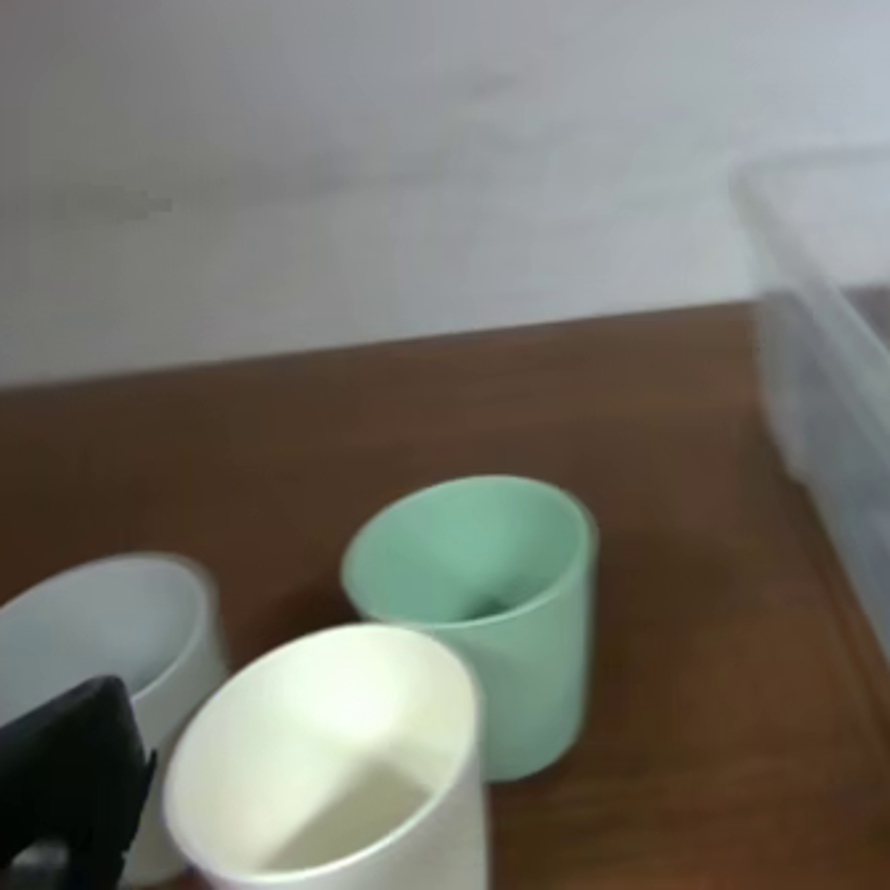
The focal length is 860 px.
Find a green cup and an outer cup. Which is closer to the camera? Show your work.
Green cup: pixel (467, 568), depth: about 32.2 cm
Outer cup: pixel (327, 774), depth: about 25.9 cm
Depths: 25.9 < 32.2
Answer: outer cup
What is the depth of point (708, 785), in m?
0.286
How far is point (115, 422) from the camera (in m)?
0.578
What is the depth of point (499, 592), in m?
0.329
